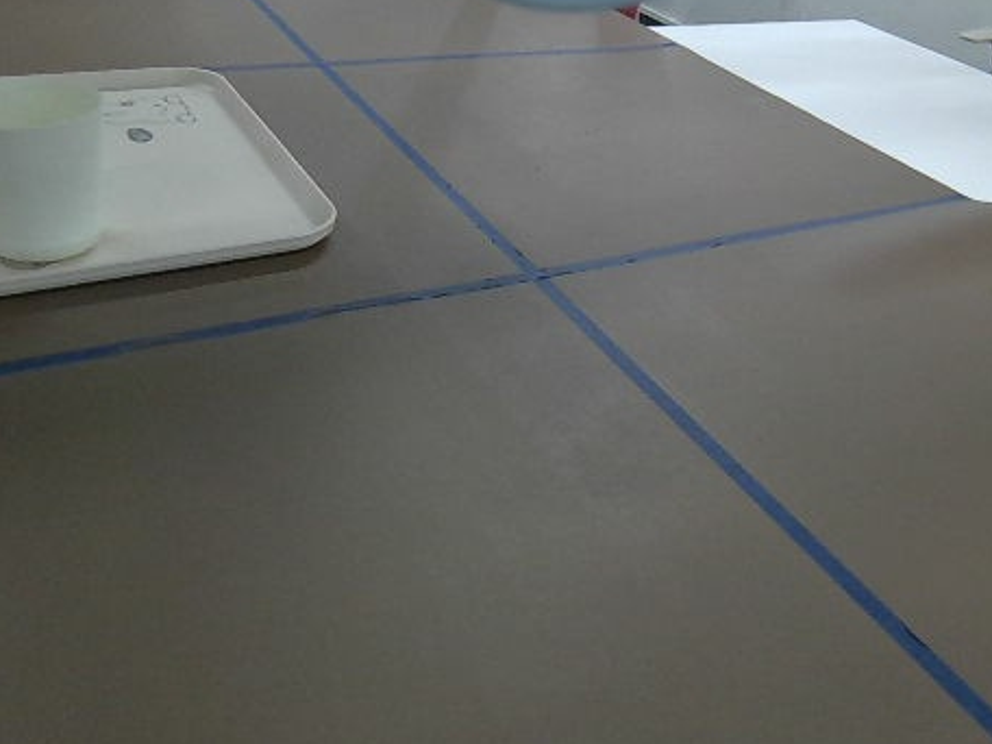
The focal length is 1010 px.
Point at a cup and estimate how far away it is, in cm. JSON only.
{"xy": [27, 133], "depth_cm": 50.1}
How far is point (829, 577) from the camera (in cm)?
41.7
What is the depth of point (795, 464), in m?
0.480
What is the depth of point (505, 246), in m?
0.637
